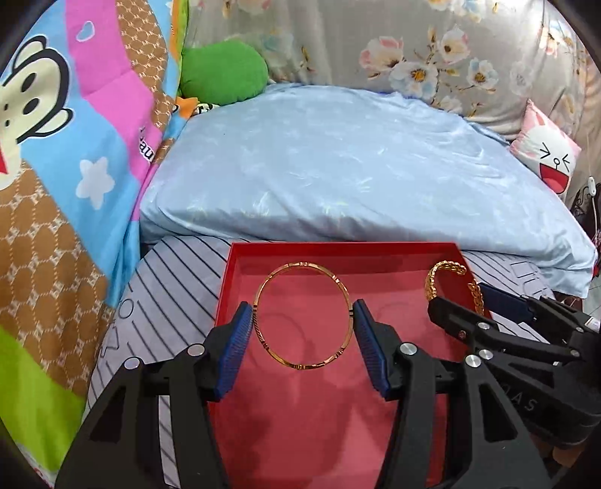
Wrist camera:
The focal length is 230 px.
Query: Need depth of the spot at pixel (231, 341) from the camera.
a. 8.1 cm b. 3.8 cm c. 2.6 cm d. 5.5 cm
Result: a
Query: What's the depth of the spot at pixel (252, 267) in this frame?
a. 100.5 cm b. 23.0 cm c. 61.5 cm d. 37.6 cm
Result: b
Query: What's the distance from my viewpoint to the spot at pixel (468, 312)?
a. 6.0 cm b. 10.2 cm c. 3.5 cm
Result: b
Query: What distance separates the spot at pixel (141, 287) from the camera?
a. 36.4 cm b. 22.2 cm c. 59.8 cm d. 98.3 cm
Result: b
